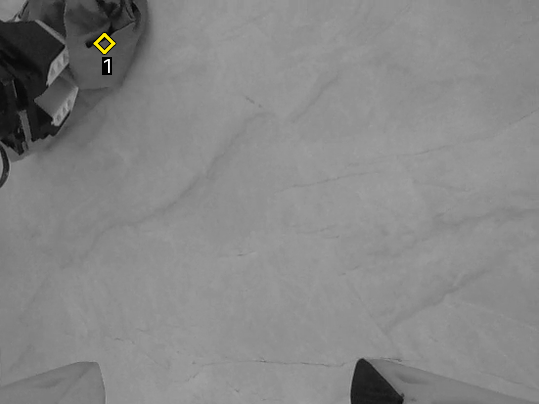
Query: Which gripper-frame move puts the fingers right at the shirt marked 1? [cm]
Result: left by 11.2, up by 7.7, forward by 31.2
